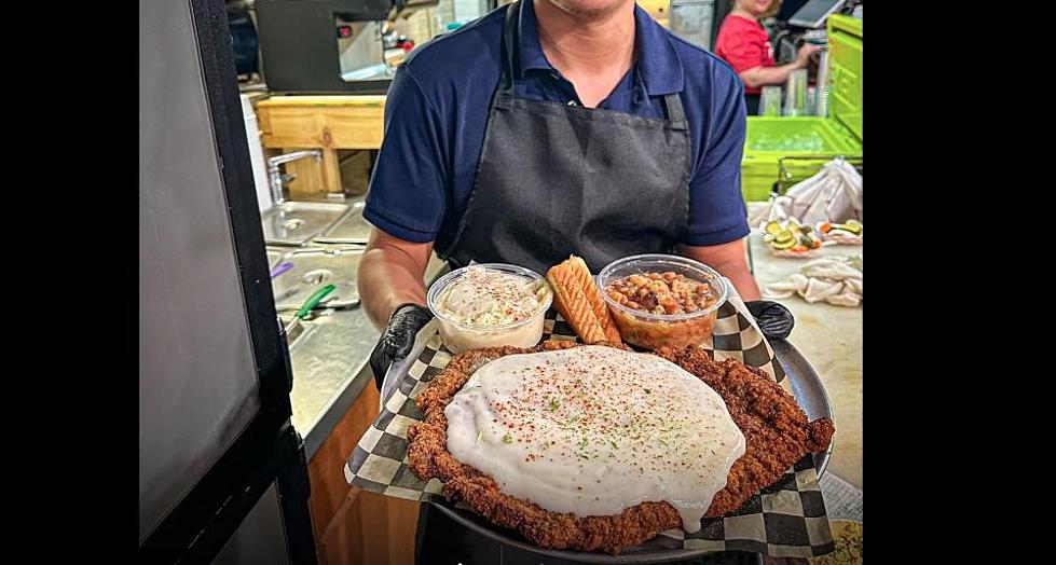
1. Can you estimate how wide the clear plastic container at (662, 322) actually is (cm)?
My estimate is 12 cm.
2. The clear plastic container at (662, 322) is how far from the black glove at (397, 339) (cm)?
Roughly 26 cm in a straight line.
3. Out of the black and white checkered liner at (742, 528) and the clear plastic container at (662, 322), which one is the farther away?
My answer is the clear plastic container.
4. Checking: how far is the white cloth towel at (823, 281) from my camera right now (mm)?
Close to 1487 mm.
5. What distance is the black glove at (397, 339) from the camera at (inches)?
Close to 34 in.
